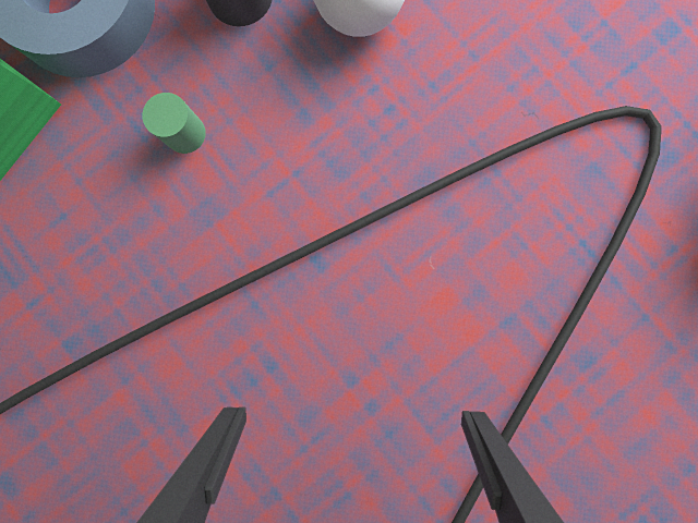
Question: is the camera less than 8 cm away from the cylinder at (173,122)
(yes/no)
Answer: No

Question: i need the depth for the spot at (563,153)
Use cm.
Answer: 19

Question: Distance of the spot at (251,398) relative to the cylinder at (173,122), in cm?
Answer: 12

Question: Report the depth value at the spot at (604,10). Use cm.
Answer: 19

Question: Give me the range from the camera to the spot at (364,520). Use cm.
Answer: 18

